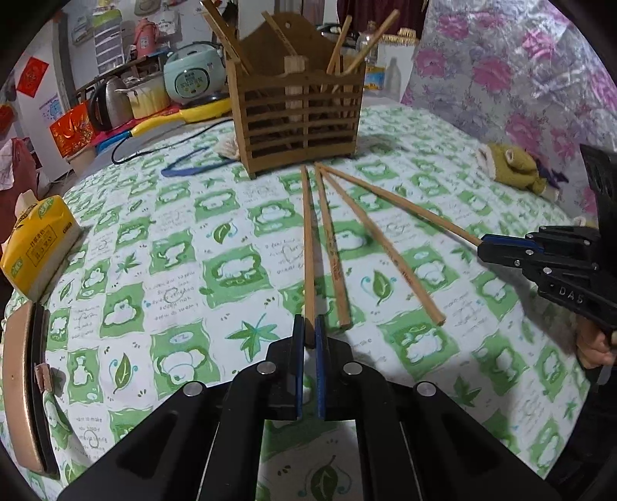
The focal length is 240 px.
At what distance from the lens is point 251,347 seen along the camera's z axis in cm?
13.1

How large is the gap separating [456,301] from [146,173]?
1.340 ft

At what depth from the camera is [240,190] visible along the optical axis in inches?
9.16

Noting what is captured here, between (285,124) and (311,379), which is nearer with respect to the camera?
(311,379)

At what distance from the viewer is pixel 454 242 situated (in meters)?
0.193

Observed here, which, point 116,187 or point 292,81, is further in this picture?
point 116,187

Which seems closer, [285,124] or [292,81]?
[292,81]

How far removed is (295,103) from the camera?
20.9cm

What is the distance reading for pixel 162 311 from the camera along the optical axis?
141mm

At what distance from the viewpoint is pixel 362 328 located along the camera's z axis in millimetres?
140

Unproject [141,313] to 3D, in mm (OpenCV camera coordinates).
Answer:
(-122, 37, 137)

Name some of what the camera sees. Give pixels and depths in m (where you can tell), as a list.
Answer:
- yellow tissue pack (39, 239)
- blue cord (186, 171)
- stuffed toy (513, 166)
- slatted wooden holder (295, 106): 0.213 m

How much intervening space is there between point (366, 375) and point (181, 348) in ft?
0.370

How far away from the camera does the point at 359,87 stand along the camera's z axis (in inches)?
8.57

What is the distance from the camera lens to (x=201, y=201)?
0.725ft

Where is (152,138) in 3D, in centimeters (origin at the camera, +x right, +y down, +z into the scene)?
(-36.6, -28.9, 40.7)

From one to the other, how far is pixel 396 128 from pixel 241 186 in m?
0.344

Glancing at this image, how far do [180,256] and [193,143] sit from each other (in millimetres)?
275
